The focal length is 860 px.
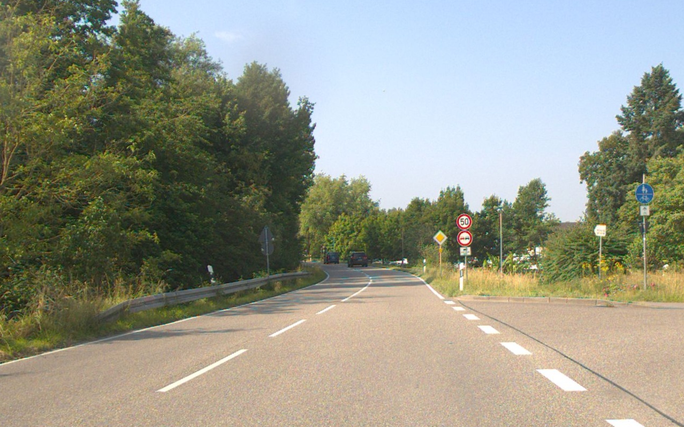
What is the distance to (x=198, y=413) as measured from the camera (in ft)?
26.4

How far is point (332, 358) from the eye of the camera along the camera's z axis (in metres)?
11.8

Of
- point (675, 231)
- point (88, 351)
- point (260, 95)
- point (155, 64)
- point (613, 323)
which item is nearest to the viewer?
point (88, 351)

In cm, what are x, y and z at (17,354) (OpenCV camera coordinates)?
(-501, 209, 1383)

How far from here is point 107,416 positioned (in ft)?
26.3

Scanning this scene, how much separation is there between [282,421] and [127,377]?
397 centimetres

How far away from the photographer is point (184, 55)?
58.5m

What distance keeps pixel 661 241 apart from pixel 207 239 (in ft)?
74.0

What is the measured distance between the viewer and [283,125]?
230ft

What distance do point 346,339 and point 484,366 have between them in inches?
166

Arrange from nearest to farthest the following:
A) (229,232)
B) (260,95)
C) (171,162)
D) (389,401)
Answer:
(389,401) < (171,162) < (229,232) < (260,95)

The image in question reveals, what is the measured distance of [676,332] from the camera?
13.7 metres

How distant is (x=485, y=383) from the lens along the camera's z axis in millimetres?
9157

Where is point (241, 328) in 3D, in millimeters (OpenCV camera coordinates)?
(-2022, 2226, 17695)

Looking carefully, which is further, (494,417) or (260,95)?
(260,95)

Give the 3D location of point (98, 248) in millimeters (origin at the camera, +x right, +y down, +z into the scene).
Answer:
(-6657, 928, 24405)

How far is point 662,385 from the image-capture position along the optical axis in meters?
8.60

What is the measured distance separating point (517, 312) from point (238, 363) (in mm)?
8885

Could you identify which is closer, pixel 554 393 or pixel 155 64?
pixel 554 393

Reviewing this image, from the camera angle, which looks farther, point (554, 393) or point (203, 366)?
point (203, 366)

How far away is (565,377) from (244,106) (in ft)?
209

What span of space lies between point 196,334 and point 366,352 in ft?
17.4

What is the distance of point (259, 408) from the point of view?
8.16 meters
